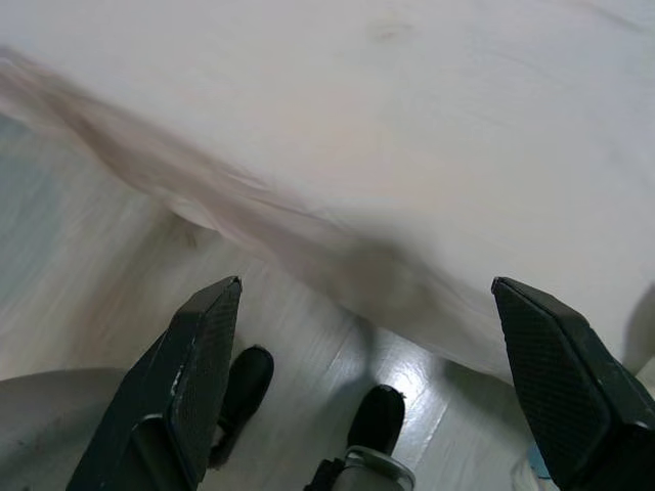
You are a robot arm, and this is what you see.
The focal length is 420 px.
The camera is separated from pixel x=321, y=173 by 0.251 metres.
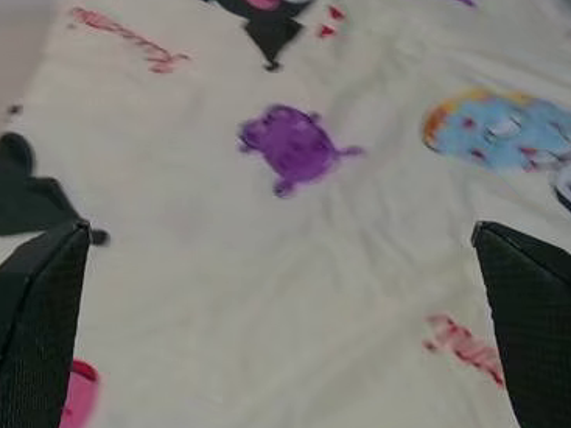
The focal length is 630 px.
The camera is separated from pixel x=361, y=420 by 0.362 metres.
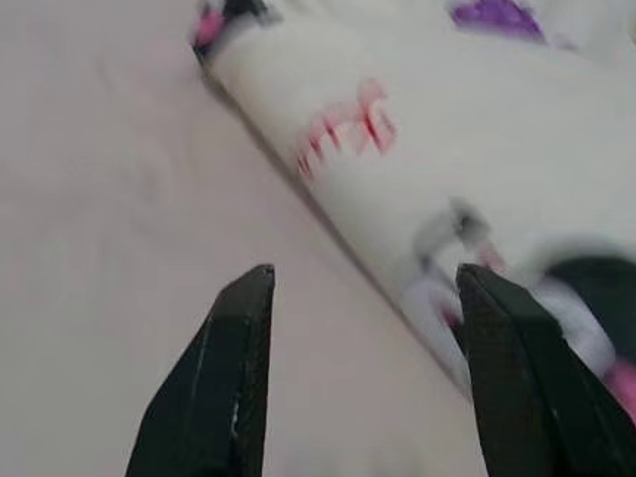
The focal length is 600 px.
The camera is separated from pixel x=122, y=47 by 0.569 metres.
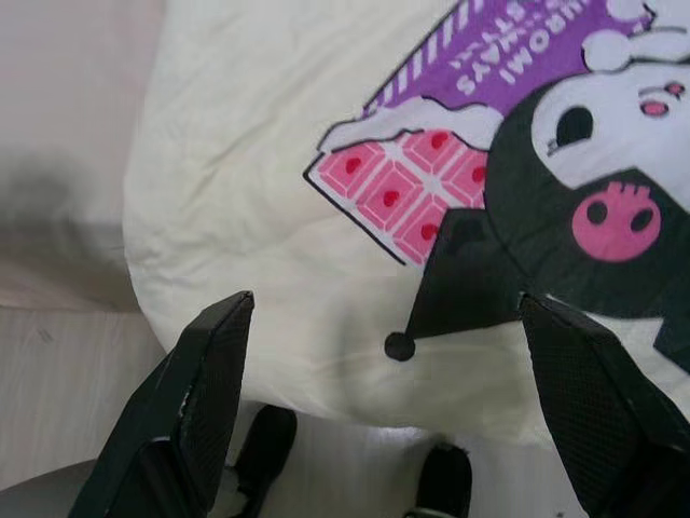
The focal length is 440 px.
The camera is separated from pixel x=658, y=336 by 0.178 metres.
